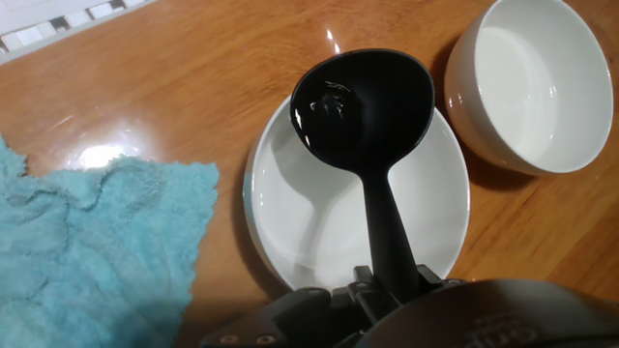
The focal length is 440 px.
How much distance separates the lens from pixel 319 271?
0.368m

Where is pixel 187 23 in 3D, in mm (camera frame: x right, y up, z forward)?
(-107, 127, 367)

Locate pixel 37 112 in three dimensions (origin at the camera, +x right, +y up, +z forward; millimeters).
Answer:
(-199, 45, 315)

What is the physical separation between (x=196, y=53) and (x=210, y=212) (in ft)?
0.436

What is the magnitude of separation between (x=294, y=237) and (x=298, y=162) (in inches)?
2.48

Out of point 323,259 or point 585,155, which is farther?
point 585,155

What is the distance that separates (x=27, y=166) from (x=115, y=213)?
68 millimetres

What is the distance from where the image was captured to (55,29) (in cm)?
32.8

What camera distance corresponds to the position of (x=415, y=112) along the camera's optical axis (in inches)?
9.76

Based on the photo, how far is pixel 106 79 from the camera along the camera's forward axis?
336mm

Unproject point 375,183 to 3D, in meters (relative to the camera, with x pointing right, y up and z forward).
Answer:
(0.031, -0.004, 0.225)

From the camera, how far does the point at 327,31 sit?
0.419 m

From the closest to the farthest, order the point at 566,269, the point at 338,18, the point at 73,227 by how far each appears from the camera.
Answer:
1. the point at 73,227
2. the point at 338,18
3. the point at 566,269

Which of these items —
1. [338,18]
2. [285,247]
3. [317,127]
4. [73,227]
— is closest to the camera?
[317,127]

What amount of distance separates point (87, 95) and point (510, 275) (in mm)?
437

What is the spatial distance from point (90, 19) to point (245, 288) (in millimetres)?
243

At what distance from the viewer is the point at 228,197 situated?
0.361m

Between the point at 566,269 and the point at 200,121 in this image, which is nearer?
the point at 200,121

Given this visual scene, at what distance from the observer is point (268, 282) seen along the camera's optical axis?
0.366 meters

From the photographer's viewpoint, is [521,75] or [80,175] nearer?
[80,175]

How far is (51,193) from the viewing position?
28.4cm

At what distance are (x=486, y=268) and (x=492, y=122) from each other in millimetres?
168

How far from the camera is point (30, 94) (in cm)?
31.4
